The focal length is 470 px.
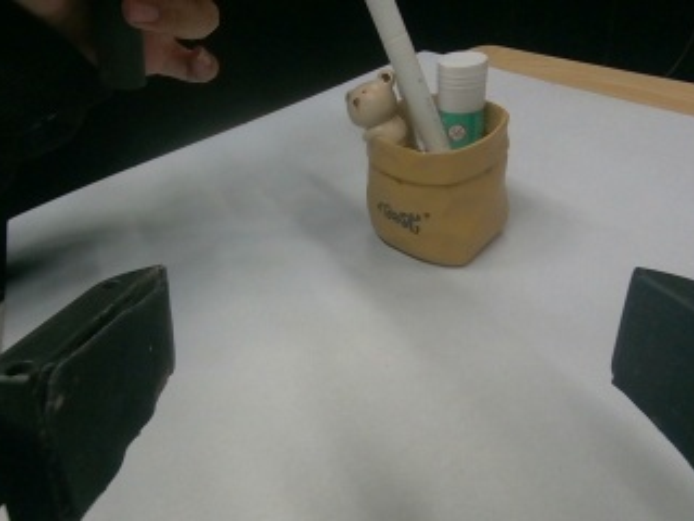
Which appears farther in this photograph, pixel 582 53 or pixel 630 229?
pixel 582 53

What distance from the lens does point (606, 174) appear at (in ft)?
1.044

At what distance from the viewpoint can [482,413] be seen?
0.204 meters

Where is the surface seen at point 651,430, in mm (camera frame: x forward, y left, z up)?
(184, -119, -67)

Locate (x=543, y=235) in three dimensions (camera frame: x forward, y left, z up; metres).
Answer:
(0.284, -0.118, 0.015)

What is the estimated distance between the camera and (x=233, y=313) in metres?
0.284

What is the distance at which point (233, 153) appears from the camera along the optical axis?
0.467 metres

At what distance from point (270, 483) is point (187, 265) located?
18.0 centimetres

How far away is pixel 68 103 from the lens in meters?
0.265

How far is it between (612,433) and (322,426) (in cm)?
12.0

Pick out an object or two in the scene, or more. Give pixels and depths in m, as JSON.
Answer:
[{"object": "white glue stick", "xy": [463, 92], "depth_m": 0.242}, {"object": "holder", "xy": [437, 205], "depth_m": 0.250}, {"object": "slanted white pen", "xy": [402, 59], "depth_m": 0.246}]

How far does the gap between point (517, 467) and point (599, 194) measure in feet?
0.647

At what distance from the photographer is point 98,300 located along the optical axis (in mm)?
72

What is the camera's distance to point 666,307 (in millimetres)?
74

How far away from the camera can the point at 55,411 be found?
0.057m

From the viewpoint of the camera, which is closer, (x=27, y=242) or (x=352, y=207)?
(x=352, y=207)

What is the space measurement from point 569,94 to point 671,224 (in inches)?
7.80

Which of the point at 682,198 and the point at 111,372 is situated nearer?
the point at 111,372
